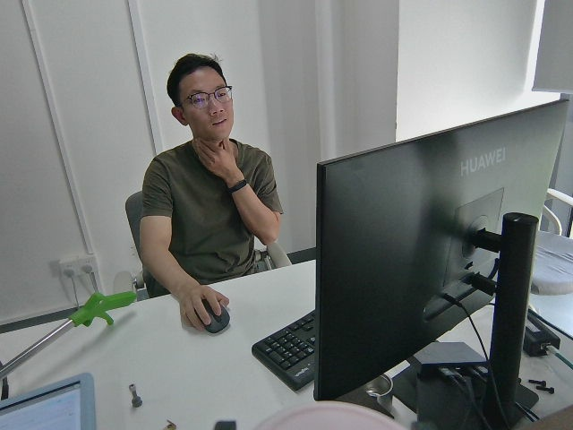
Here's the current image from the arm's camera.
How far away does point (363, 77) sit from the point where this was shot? The camera is separated from point (363, 77) by 73.0 inches.
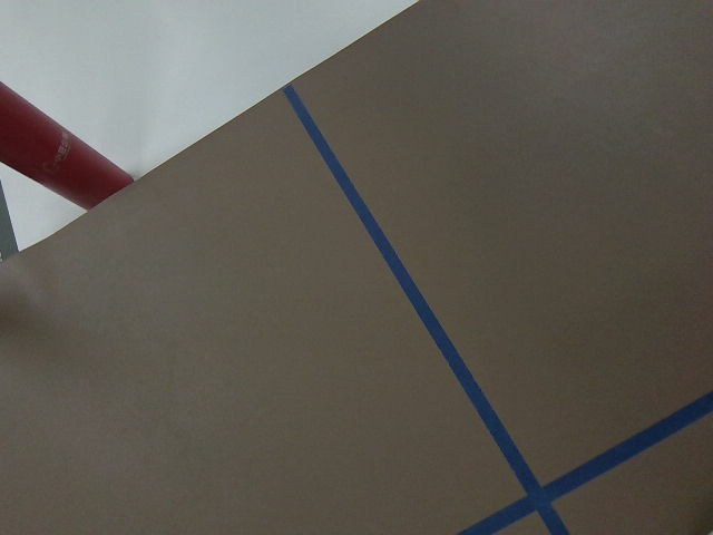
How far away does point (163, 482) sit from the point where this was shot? The camera is separated from point (163, 482) by 15.3 inches.
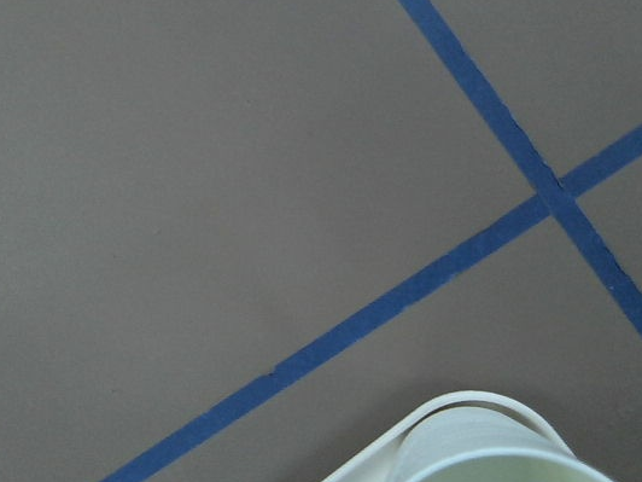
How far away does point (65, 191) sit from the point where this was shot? The camera is separated from point (65, 191) by 9.7 inches.
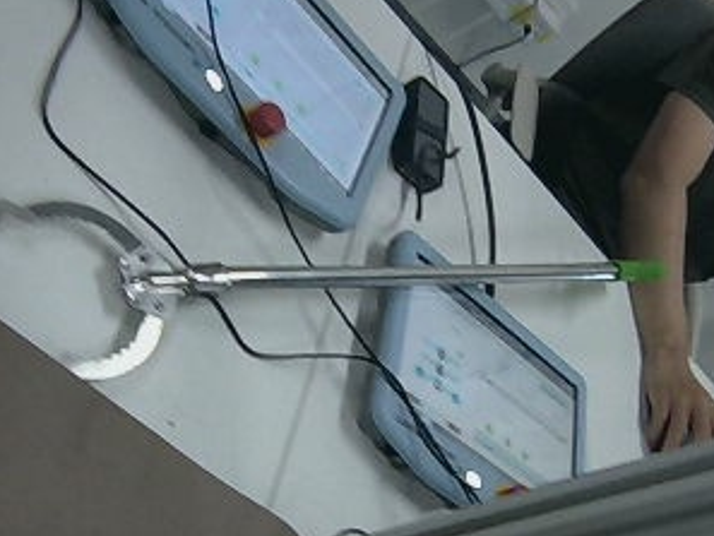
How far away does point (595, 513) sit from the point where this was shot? The camera is separated from point (595, 513) by 20.5 inches.
